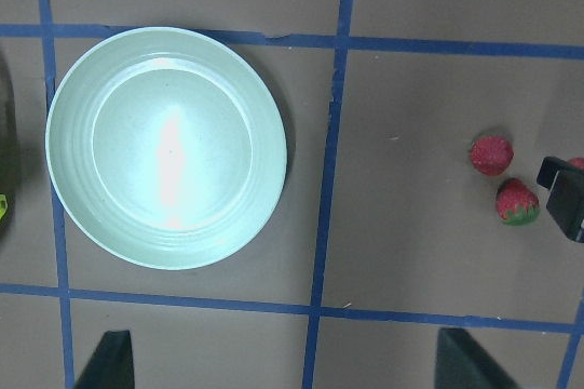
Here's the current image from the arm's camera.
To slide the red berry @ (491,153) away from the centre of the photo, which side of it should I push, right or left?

left

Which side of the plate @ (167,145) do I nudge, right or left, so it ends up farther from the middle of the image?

right

